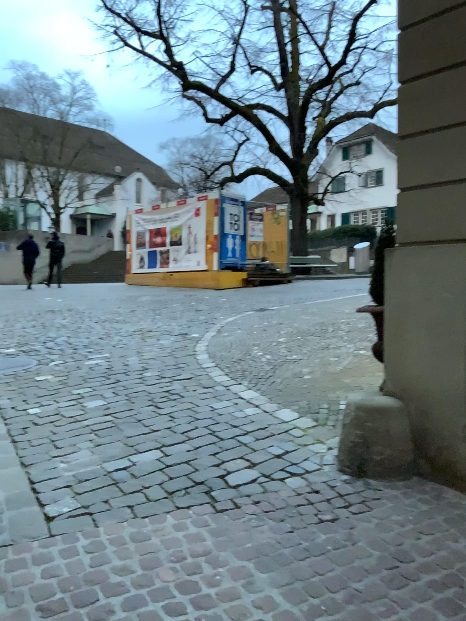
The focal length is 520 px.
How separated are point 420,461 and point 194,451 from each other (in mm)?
1400

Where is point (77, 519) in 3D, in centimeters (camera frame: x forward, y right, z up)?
(249, -75, -104)

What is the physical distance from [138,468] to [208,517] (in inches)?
26.8

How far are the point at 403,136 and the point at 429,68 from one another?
0.38 meters

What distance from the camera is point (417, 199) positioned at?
3041 millimetres

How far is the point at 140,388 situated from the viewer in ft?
15.5

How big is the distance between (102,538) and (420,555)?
1.42 m

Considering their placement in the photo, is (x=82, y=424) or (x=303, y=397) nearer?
(x=82, y=424)

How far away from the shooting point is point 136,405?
4250mm

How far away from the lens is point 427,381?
3.01 meters

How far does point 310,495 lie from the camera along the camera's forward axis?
2818 millimetres

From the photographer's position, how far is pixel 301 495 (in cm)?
282

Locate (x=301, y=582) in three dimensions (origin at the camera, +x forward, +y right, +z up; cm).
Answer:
(208, 28, -113)

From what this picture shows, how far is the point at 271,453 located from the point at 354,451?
1.81ft

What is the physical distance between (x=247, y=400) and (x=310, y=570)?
7.70 feet

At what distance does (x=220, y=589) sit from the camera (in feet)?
6.63

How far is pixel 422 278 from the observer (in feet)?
9.90

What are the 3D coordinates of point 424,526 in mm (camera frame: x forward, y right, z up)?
(2496, 934, -1080)

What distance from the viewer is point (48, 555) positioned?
218 cm
